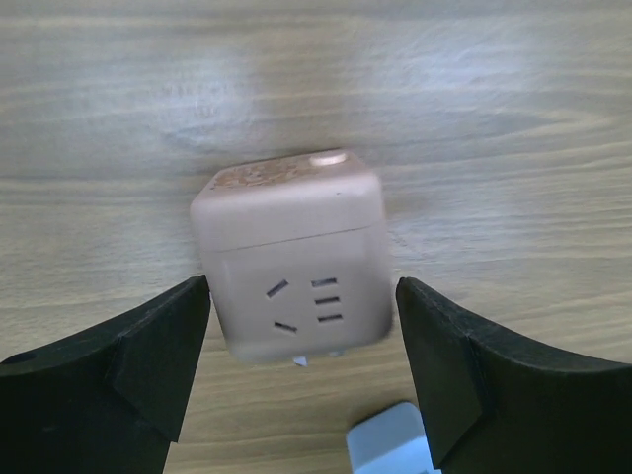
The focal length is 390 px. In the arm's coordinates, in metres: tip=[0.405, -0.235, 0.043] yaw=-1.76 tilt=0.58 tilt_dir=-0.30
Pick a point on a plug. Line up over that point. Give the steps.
Plug: pixel (290, 229)
Spot straight below the gripper: (303, 284)
Offset right in the image ≈ -0.004 m
Offset up in the image ≈ 0.031 m
Image right, in the arm's axes = (cos(yaw), sin(yaw)) = (cos(-1.76), sin(-1.76)) = (-0.188, -0.982)
Image up, in the arm's axes = (-sin(yaw), cos(yaw)) = (0.982, -0.188)
Move = offset right × image right + offset up × image up = -0.004 × (-0.188, -0.982) + 0.031 × (0.982, -0.188) = (0.031, -0.002) m
Goal = tip + move = (0.405, -0.235) + (0.031, -0.002) = (0.436, -0.237) m
Length of the move = √(0.031² + (-0.002)²) = 0.031 m
Lined up to begin with (within 0.02 m)? 0.031 ≥ 0.02, so no
